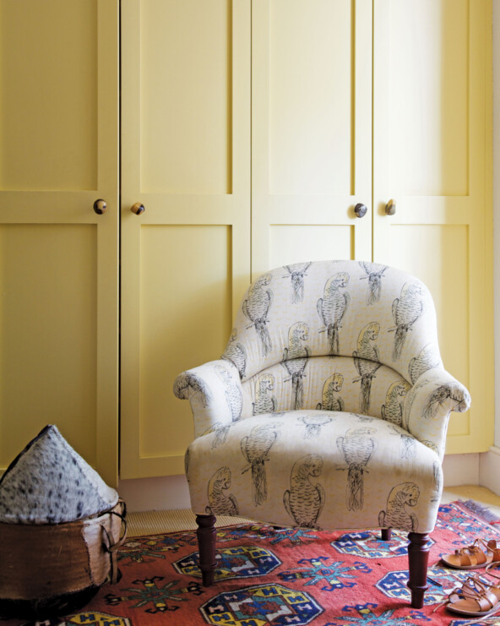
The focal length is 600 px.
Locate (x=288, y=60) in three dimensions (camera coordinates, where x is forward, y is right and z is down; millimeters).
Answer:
(2230, 144, -947)

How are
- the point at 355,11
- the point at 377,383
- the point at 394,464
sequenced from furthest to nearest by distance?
the point at 355,11
the point at 377,383
the point at 394,464

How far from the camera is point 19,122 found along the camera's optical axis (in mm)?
2051

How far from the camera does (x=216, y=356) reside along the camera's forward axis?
7.28 feet

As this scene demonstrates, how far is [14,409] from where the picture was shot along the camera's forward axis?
2.07 metres

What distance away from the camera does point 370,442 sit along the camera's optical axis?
1.46 metres

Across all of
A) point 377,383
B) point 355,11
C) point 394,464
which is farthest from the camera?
point 355,11

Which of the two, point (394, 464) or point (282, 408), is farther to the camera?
point (282, 408)

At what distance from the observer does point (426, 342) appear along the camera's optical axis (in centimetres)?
178

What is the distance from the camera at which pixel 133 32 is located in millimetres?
2098

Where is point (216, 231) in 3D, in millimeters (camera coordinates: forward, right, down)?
(2197, -123, -299)

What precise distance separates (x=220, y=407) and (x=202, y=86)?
1.21m

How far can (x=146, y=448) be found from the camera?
7.12 feet

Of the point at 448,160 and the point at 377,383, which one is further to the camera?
the point at 448,160

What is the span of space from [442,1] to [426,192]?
2.51ft

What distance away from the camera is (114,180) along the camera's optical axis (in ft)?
6.86

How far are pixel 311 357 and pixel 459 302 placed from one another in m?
0.81

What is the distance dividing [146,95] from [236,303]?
2.68ft

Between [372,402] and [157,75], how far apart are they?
1.37m

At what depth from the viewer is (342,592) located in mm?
1531

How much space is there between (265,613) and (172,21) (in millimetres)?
1932

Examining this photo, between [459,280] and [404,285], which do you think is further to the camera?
[459,280]

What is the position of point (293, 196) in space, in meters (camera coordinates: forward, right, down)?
(2.23, 0.16, -0.44)
